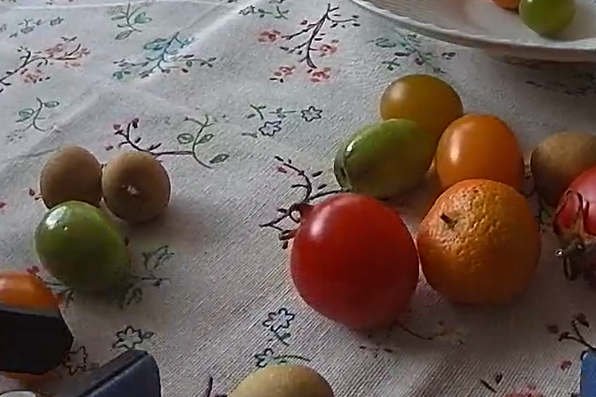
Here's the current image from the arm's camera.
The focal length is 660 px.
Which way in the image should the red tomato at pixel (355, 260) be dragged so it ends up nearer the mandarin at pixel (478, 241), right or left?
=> Right.
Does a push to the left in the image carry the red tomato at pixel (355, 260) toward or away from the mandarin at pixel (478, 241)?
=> Away from.
